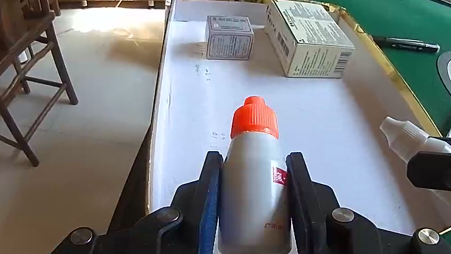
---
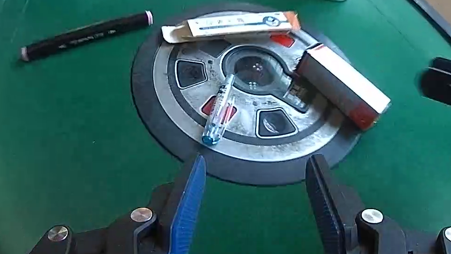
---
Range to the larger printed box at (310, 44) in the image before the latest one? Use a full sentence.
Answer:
The larger printed box at (310, 44) in the image before the latest one sits about 0.270 metres away.
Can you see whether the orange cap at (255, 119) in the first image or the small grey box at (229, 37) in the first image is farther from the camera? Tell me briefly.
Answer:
The small grey box is deeper.
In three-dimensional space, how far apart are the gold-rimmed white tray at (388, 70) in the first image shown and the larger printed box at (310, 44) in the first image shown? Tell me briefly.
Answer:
Estimated: 0.093 metres.
